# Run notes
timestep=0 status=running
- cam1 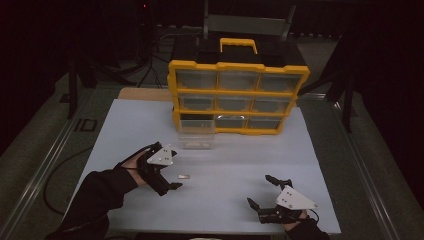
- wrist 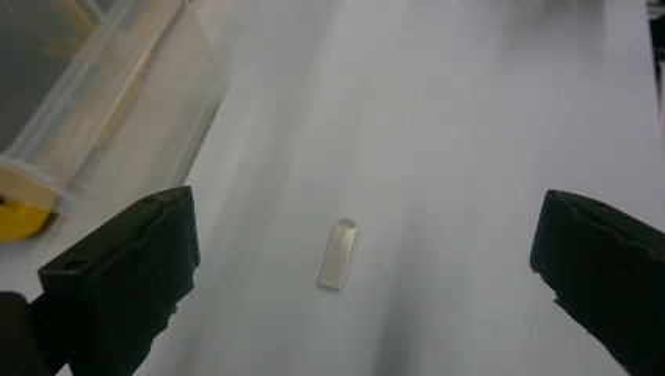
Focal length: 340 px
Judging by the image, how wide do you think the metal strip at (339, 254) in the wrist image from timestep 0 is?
Approx. 1.4cm
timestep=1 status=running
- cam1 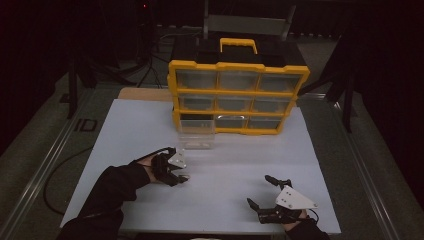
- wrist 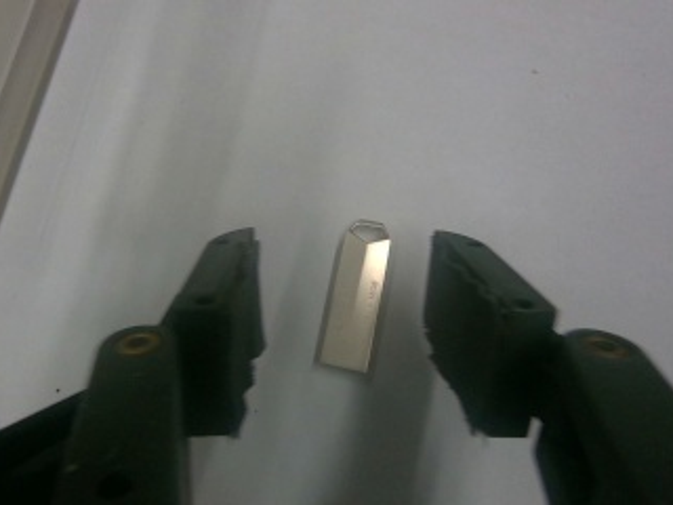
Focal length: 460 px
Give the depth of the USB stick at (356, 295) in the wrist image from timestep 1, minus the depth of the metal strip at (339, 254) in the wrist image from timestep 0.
-6.6cm
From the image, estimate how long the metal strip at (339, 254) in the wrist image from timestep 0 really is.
Approx. 3.9cm
